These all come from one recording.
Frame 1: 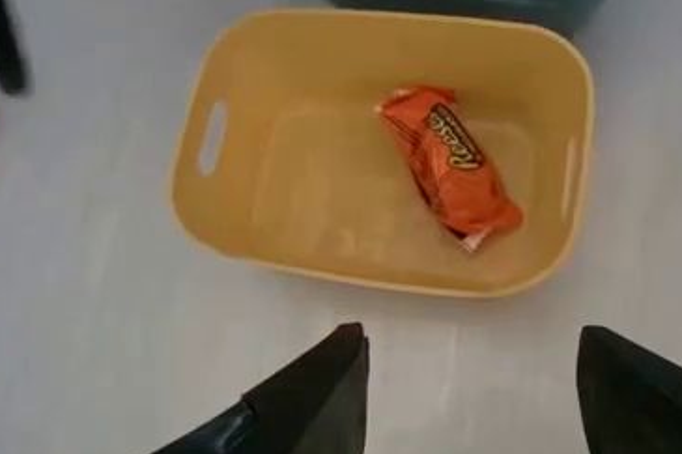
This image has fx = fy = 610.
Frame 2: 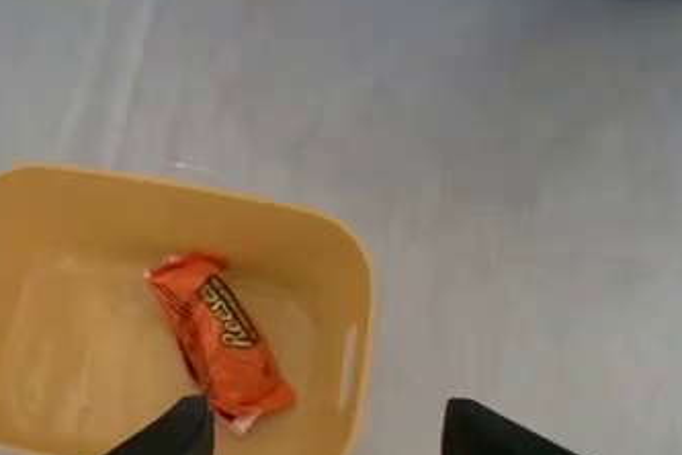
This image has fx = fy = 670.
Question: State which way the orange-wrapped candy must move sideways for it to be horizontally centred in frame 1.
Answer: Left

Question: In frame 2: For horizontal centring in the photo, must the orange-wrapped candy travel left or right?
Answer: Right

